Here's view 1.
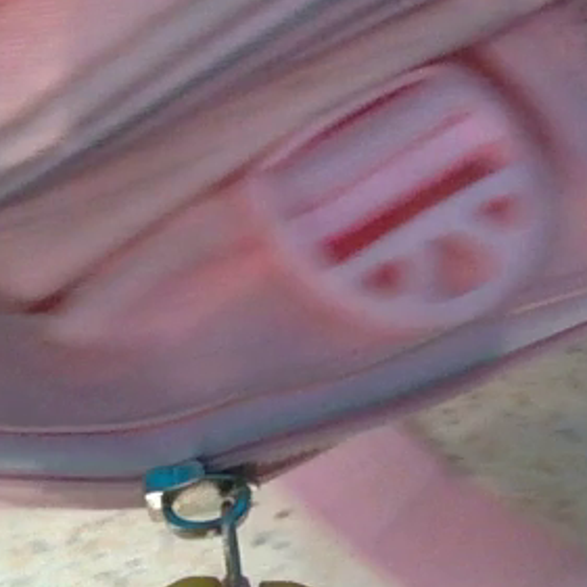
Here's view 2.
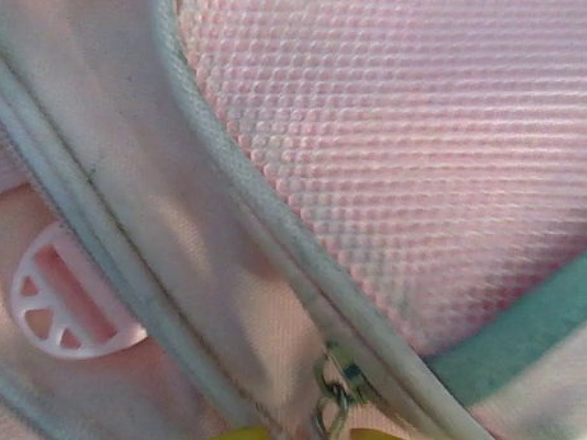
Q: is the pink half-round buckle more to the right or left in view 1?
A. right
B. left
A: A
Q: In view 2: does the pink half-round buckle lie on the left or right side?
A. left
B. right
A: A
